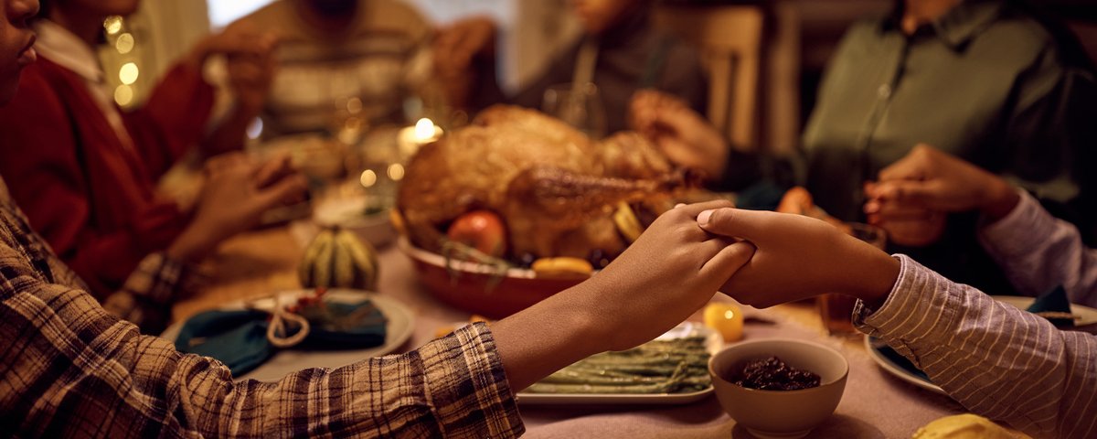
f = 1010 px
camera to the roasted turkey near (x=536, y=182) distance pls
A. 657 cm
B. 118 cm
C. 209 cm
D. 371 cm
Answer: B.
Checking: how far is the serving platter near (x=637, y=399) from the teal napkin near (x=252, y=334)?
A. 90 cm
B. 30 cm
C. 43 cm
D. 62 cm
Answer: C.
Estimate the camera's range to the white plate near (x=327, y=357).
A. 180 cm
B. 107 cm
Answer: B.
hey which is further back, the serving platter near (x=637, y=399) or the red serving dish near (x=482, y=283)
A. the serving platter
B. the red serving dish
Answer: B.
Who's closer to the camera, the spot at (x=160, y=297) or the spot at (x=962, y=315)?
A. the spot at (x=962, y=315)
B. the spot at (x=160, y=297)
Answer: A.
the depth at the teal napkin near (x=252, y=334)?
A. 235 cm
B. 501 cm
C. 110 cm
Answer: C.
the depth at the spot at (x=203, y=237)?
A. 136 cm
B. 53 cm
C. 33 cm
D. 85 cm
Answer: A.
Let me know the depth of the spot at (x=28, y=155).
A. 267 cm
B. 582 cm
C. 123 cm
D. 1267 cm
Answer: C.
